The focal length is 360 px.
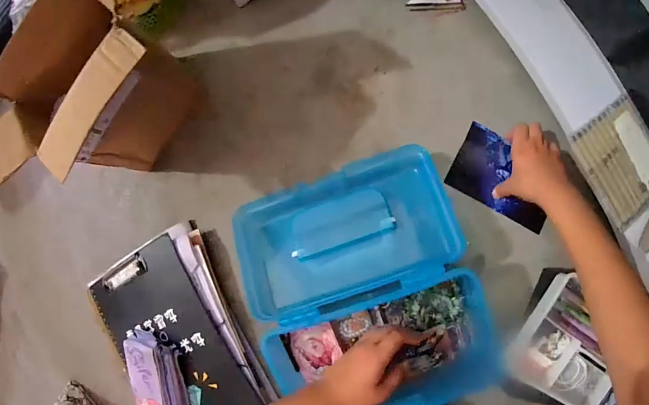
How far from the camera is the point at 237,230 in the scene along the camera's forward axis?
0.443 m

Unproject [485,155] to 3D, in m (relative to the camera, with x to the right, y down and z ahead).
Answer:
(0.212, -0.066, 0.447)

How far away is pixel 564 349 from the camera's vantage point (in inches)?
13.58

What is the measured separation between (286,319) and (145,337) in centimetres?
23.6

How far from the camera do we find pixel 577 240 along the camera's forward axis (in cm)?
28.7

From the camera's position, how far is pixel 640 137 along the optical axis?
12.96 inches

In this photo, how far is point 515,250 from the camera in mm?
444

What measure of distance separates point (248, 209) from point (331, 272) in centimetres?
13.2

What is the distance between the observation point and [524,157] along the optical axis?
386 mm

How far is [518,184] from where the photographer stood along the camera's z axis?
384 mm

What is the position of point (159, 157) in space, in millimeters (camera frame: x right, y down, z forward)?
(-261, -72, 525)

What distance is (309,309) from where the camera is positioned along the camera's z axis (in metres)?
0.390

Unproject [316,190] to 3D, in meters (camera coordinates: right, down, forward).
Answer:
(-0.010, -0.015, 0.461)

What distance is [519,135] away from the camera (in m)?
0.404
